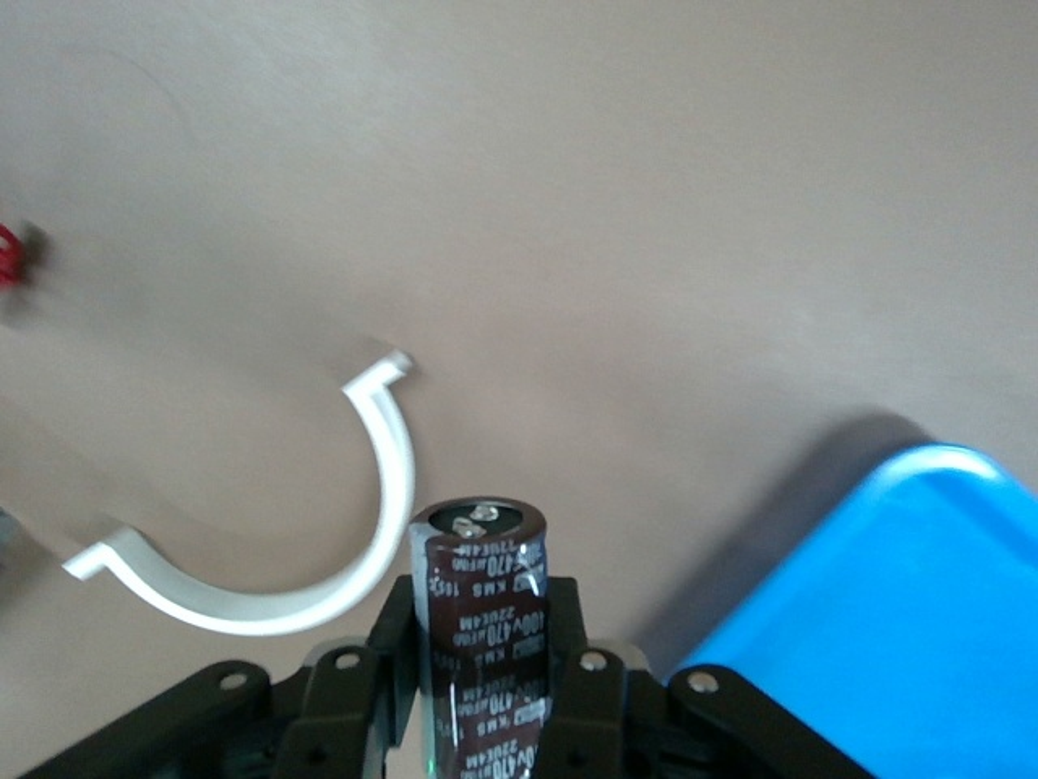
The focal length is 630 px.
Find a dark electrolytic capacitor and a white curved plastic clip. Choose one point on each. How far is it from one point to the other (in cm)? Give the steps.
Dark electrolytic capacitor: at (480, 609), depth ≈ 12.5 cm
White curved plastic clip: at (331, 598), depth ≈ 31.1 cm
Difference in the image plane ≈ 10.4 cm
Depth difference = 31.1 − 12.5 = 18.6 cm
Distance = √(difference in the image plane² + depth difference²) = √(10.4² + 18.6²) = 21.3 cm
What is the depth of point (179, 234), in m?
0.290
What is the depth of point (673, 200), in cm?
28.4
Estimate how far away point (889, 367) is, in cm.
30.2
